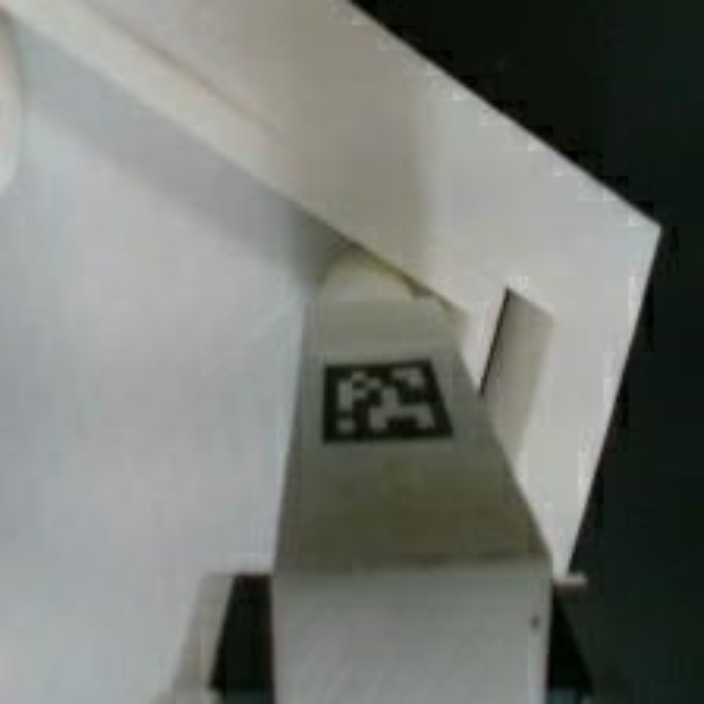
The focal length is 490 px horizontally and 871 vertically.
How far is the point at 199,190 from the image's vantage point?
14.4 centimetres

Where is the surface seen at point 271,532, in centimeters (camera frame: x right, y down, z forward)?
(-2.8, 3.4, 16.2)

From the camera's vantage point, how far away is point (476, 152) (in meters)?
0.119

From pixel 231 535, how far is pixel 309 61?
91 millimetres

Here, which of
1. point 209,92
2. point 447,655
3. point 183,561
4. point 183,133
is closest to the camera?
point 447,655

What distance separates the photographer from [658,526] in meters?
0.168

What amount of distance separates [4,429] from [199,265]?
6.8 centimetres

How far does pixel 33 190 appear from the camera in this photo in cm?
14.2

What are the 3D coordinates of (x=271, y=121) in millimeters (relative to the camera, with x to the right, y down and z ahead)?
(-20, -30, 117)

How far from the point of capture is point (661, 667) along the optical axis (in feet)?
0.578

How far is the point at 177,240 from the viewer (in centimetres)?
14.6

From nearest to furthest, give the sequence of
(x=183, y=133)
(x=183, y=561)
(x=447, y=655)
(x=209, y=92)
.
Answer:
(x=447, y=655), (x=209, y=92), (x=183, y=133), (x=183, y=561)

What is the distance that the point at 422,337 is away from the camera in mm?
95

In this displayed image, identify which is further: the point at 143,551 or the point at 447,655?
the point at 143,551

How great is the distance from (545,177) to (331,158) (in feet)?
0.169

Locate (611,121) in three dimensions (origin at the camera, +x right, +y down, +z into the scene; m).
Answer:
(0.075, -0.037, 0.147)

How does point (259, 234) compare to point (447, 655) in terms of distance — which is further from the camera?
point (259, 234)

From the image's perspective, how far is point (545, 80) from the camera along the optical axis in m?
0.144

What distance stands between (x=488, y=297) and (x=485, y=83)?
4.1 cm

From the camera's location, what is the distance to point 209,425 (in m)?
0.156

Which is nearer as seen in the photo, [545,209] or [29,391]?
[545,209]

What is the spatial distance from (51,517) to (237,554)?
5.8 cm

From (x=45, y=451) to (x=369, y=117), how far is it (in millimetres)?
117
